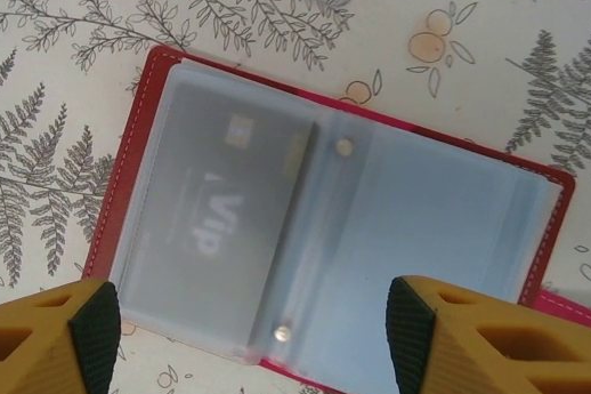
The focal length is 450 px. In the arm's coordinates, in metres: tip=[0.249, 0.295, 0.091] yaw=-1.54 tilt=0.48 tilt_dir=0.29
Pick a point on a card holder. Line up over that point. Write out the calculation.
Card holder: pixel (278, 206)
Spot straight below the gripper: (278, 231)
Offset right in the picture ~ 0.000 m
Offset up in the picture ~ 0.010 m
Picture right, in the arm's axes = (cos(yaw), sin(yaw)) = (cos(-1.54), sin(-1.54)) = (0.031, -1.000)
Picture up, in the arm's axes = (-sin(yaw), cos(yaw)) = (1.000, 0.031)
Move = offset right * picture right + offset up * picture up = 0.000 * (0.031, -1.000) + 0.010 * (1.000, 0.031) = (0.010, 0.000) m
Goal = tip + move = (0.249, 0.295) + (0.010, 0.000) = (0.259, 0.295) m
Length of the move = sqrt(0.010**2 + 0.000**2) = 0.010 m
Lined up already (within 0.02 m)? 0.010 < 0.02, so yes
